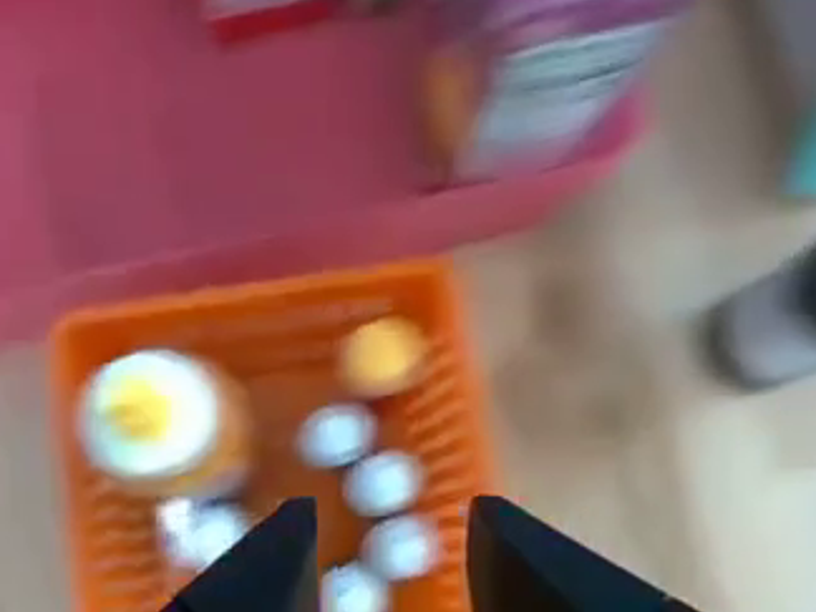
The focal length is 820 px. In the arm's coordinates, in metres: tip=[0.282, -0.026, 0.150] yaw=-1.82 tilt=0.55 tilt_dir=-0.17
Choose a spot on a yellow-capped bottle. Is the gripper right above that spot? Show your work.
Yellow-capped bottle: at (144, 414)
Going straight down, the gripper lands at: (393, 547)
Gap right in the picture ≈ -0.052 m
Gap up in the picture ≈ 0.027 m
Picture right, in the arm's axes = (cos(yaw), sin(yaw)) = (cos(-1.82), sin(-1.82)) = (-0.247, -0.969)
Picture up, in the arm's axes = (-sin(yaw), cos(yaw)) = (0.969, -0.247)
Move = gap right × picture right + gap up × picture up = -0.052 × (-0.247, -0.969) + 0.027 × (0.969, -0.247) = (0.039, 0.044) m
Goal = tip + move = (0.282, -0.026) + (0.039, 0.044) = (0.321, 0.018) m
Length of the move = √(0.039² + 0.044²) = 0.059 m
Lined up (within 0.02 m)? 0.059 ≥ 0.02, so no
